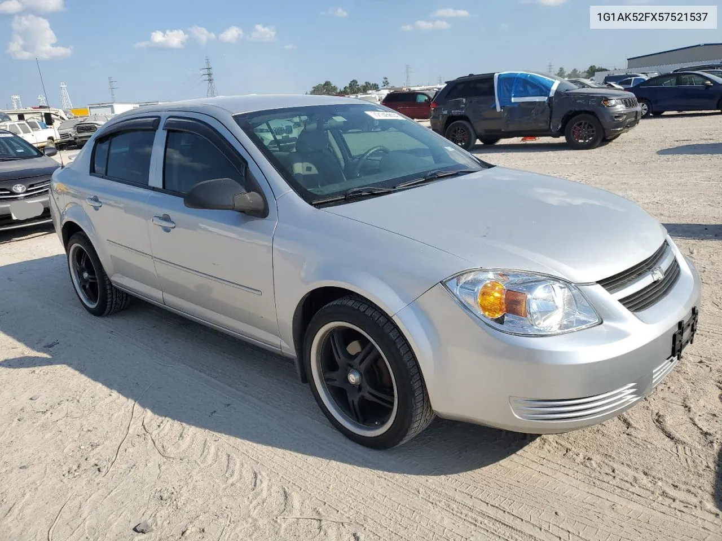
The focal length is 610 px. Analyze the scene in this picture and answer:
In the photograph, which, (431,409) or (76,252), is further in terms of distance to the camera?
(76,252)

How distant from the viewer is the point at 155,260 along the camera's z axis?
162 inches

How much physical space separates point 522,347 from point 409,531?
88cm

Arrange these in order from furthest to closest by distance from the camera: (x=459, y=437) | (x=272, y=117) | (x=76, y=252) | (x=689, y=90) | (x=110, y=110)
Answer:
(x=110, y=110) → (x=689, y=90) → (x=76, y=252) → (x=272, y=117) → (x=459, y=437)

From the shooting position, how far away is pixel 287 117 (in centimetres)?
381

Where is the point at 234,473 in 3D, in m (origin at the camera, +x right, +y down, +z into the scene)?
(-0.61, 0.98, 2.94)

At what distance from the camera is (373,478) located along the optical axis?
2.83 m

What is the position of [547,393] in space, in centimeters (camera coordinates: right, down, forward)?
(75, 49, 245)

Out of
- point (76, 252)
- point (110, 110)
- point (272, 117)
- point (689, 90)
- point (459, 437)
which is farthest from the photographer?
point (110, 110)

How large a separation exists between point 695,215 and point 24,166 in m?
9.06

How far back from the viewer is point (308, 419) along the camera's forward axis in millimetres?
3379

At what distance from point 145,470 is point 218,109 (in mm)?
2176

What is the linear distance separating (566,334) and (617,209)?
44.9 inches

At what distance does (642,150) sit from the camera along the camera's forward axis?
12.7 meters

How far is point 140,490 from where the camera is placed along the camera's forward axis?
9.36 feet

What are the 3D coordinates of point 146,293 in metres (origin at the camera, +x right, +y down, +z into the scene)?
(-1.55, 0.17, 4.40)

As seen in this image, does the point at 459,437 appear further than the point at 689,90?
No

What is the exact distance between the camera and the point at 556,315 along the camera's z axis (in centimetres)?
249

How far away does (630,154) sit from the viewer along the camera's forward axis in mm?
12297

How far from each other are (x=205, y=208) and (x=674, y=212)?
5974 mm

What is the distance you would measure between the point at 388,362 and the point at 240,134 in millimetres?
1668

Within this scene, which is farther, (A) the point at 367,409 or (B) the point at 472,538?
(A) the point at 367,409

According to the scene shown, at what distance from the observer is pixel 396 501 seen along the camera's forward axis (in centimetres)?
266
